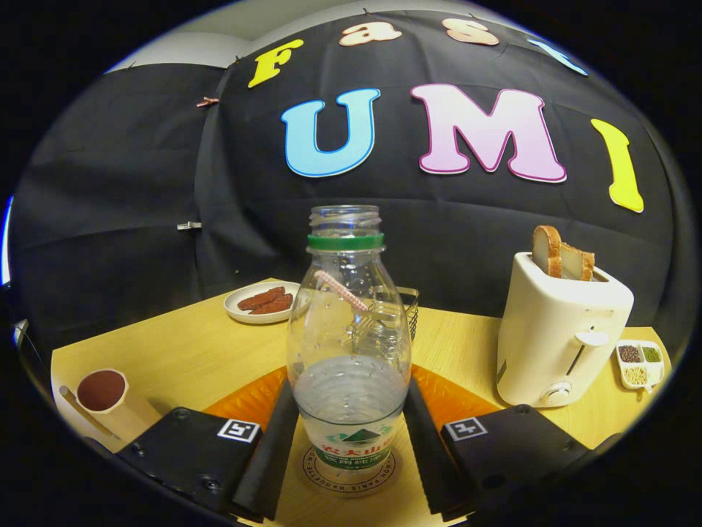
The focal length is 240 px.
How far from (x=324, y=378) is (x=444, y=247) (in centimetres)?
46.5

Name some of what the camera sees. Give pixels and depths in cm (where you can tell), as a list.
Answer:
- wire basket (409, 312)
- wooden table (195, 350): 32.7 cm
- pale cup (108, 399)
- round coaster (317, 477)
- clear plastic bottle (349, 345)
- small seed dish (640, 364)

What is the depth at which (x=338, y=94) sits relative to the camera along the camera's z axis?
1.662 ft

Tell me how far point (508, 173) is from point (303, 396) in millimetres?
540

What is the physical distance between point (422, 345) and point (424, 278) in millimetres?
217

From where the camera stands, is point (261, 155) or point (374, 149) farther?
point (261, 155)

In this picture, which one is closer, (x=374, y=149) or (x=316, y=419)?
(x=316, y=419)

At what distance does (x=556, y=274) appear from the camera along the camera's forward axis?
0.182 m

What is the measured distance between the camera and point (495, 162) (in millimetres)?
394

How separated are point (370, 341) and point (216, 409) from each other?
82 millimetres

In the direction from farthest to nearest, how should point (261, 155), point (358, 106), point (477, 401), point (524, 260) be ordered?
1. point (261, 155)
2. point (358, 106)
3. point (524, 260)
4. point (477, 401)

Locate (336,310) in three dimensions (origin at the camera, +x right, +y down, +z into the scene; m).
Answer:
(-0.006, 0.021, 0.092)

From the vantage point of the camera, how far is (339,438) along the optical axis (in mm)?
90

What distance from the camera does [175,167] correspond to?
0.751 m

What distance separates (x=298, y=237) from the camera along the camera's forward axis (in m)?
0.685

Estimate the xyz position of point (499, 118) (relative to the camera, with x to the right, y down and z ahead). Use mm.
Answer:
(325, -375, 355)

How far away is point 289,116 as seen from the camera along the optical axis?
1.959 feet

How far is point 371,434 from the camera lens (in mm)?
91
